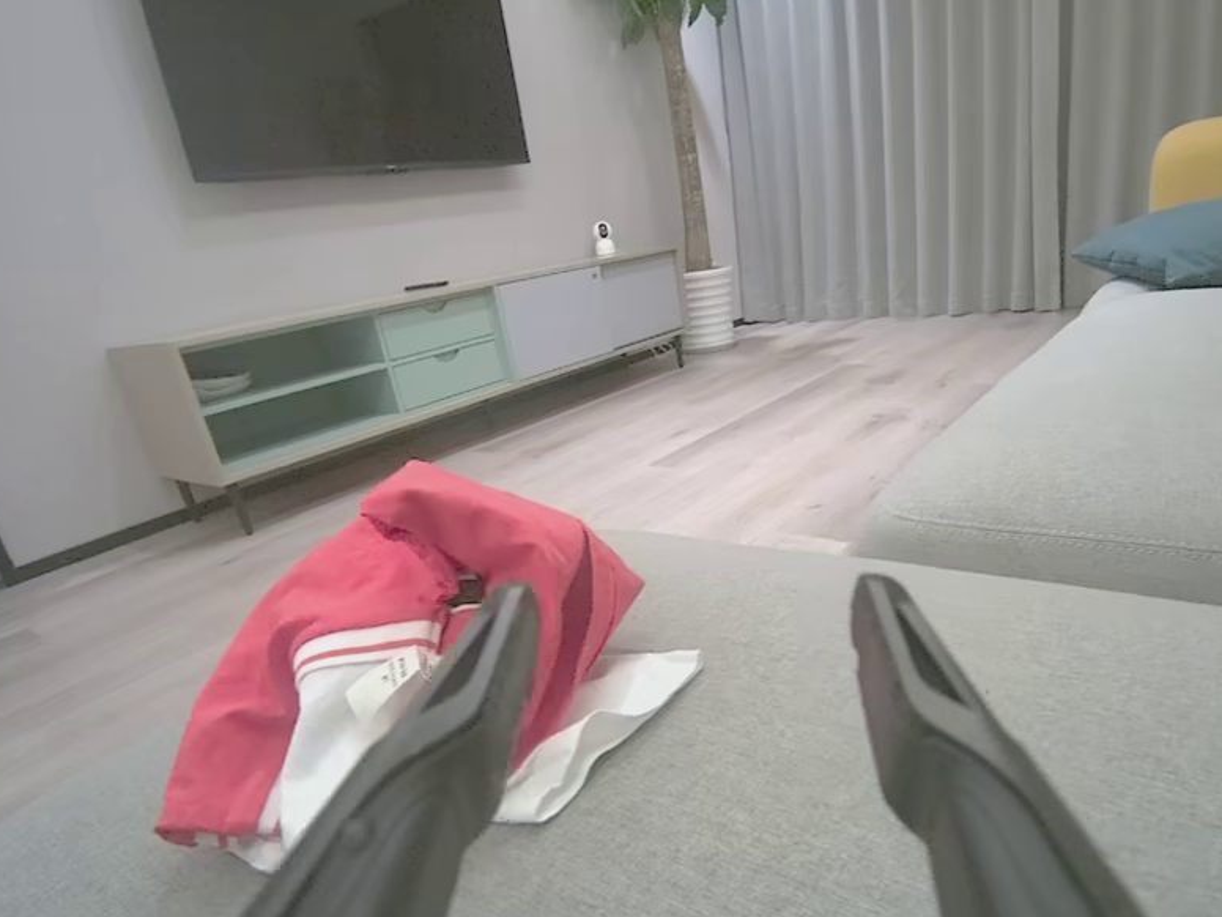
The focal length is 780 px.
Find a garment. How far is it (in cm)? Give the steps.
Pixel: (358, 618)
Opposite edges: (227, 846), (561, 512)
Apparent span = sqrt((561 - 227)^2 + (846 - 512)^2) = 472 px
Actual span ≈ 19.4 cm
Distance = focal length * actual span / apparent span = 780 * 19.4 / 472 = 32.1 cm
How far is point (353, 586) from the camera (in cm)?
35.8
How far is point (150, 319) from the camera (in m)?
2.036
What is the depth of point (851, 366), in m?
2.879
